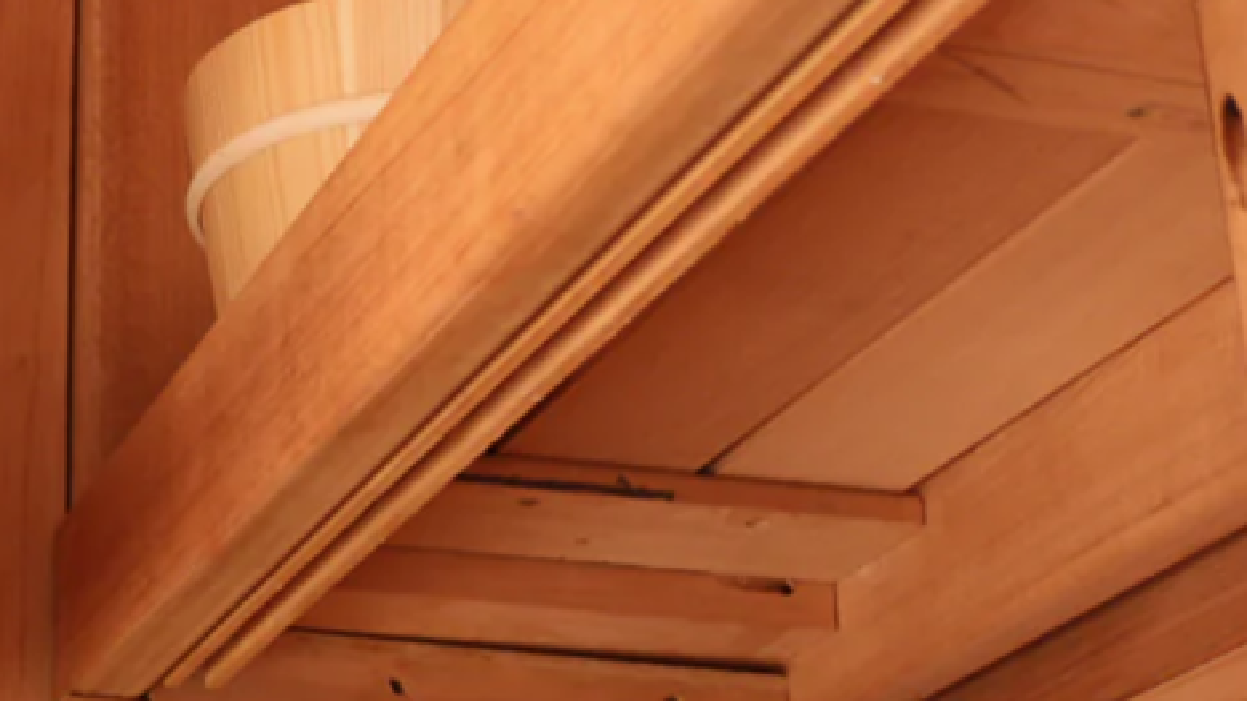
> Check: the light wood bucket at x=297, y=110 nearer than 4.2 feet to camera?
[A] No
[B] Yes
A
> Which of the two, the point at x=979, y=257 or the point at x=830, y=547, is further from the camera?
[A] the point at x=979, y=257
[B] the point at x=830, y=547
B
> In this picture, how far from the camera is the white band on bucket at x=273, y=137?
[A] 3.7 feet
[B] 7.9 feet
B
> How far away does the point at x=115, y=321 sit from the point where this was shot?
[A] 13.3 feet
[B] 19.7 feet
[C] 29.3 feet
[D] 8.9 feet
D
